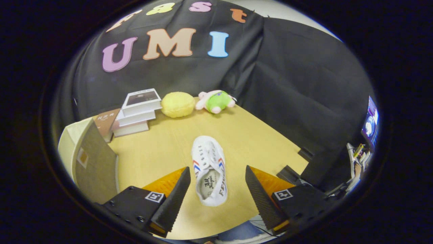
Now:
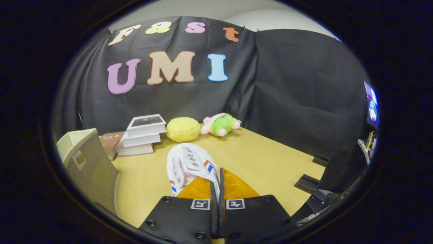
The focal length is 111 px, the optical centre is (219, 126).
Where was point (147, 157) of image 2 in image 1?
[143, 135]
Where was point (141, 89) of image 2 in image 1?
[137, 64]
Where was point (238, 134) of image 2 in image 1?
[232, 112]
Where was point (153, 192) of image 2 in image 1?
[151, 173]
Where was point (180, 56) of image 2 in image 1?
[180, 32]
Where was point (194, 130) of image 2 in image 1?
[189, 106]
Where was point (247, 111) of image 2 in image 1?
[243, 88]
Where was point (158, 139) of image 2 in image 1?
[153, 116]
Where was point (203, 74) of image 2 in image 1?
[202, 50]
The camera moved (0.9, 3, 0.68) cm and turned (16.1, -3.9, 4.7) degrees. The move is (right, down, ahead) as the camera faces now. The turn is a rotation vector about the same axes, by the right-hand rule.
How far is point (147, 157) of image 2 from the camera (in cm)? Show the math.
In image 1: (143, 135)
Lens distortion: too large to triangulate
Depth ≈ 36.5 cm
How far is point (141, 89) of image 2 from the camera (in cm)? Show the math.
In image 1: (137, 64)
Lens distortion: too large to triangulate
Depth ≈ 68.6 cm
